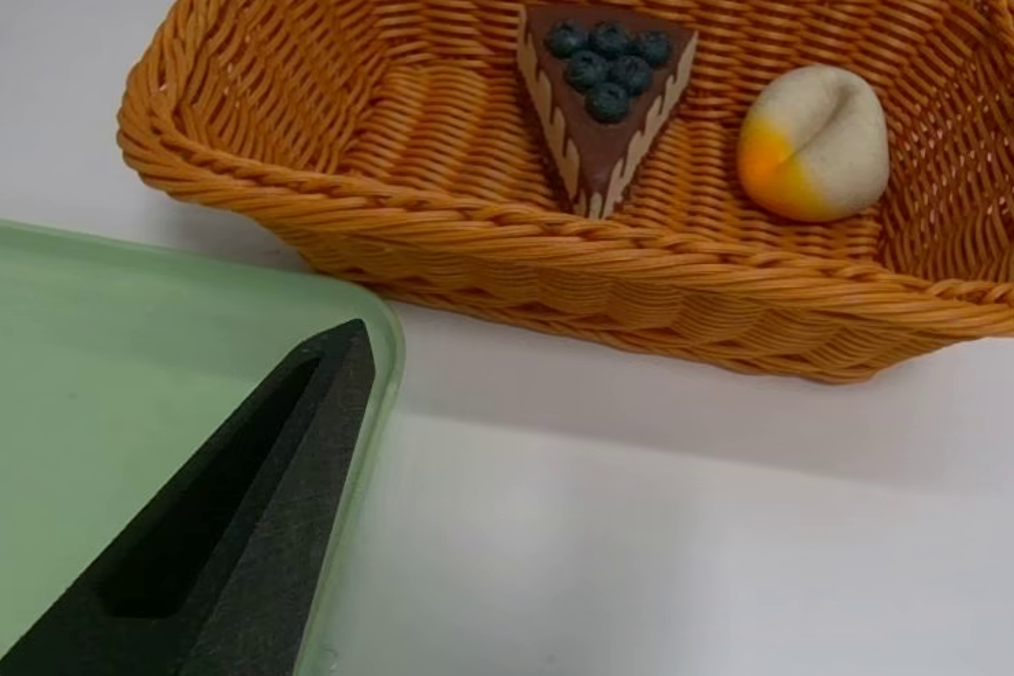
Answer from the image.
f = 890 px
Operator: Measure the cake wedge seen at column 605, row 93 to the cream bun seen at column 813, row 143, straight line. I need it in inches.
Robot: ~3.4 inches
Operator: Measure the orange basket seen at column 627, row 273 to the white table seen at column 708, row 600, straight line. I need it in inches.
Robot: ~4.4 inches
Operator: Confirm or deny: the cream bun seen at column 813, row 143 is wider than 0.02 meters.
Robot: yes
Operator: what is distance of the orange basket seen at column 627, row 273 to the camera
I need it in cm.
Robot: ~25.4 centimeters
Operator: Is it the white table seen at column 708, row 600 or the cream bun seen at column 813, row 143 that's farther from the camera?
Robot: the cream bun
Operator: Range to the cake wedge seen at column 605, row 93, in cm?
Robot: ~32.7 centimeters
